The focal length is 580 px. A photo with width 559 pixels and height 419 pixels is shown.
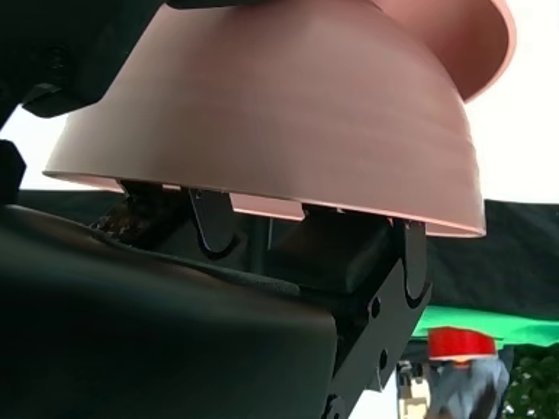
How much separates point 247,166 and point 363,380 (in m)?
0.05

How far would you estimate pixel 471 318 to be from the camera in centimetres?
75.0

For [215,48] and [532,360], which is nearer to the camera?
[215,48]

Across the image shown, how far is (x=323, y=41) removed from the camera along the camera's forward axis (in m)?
0.11

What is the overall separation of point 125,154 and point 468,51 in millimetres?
134

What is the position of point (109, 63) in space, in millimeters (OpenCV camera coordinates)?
(-23, -20, 81)

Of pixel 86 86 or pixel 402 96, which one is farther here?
pixel 402 96

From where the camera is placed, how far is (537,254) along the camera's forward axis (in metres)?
0.75

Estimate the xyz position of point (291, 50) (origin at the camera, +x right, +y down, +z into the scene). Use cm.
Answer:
(0.2, -3.1, 11.1)

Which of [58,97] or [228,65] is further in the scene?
[228,65]

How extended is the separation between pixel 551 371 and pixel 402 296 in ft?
12.34

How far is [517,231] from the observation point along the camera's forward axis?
0.76 m

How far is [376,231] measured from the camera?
0.414ft

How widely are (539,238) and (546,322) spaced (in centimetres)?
11.4

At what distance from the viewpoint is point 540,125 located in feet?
1.30

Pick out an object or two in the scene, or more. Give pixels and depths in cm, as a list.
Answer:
- held bowl (305, 108): 10.8 cm

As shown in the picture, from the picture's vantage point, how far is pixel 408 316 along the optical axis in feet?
0.45

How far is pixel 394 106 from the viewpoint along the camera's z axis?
0.12 m
